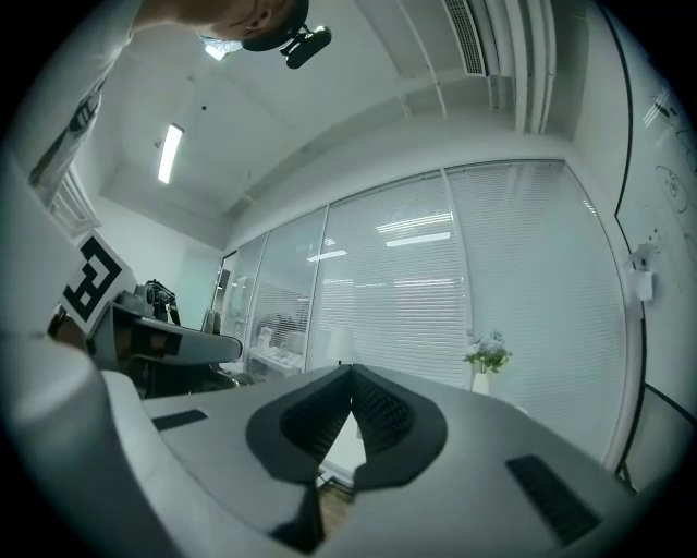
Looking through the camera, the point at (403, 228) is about 1137 mm away.
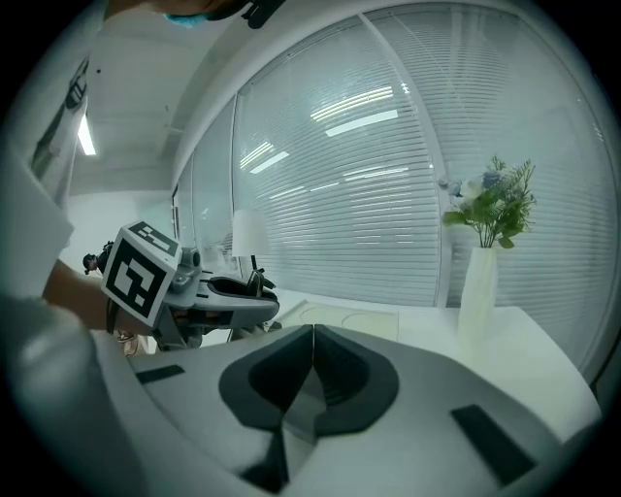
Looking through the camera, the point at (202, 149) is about 1298 mm away.
